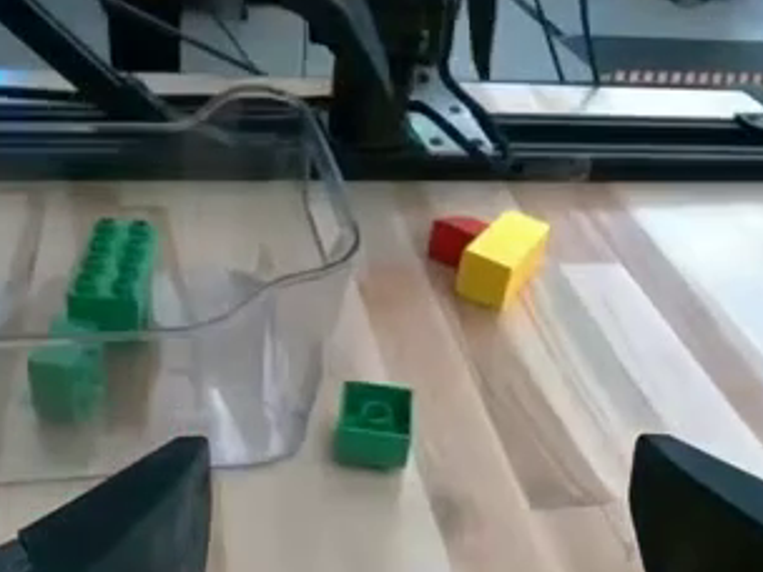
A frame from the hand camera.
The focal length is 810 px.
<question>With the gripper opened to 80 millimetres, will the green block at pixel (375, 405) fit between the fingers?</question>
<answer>Yes.</answer>
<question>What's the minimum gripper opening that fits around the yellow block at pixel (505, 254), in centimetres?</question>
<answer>Around 3.6 centimetres across.</answer>
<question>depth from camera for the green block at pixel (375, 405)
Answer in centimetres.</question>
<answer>About 36.0 centimetres.</answer>
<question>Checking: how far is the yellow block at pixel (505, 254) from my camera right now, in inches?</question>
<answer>The yellow block at pixel (505, 254) sits about 18.2 inches away.</answer>
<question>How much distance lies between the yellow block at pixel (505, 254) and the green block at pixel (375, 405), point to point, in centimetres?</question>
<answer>Looks like 14.9 centimetres.</answer>
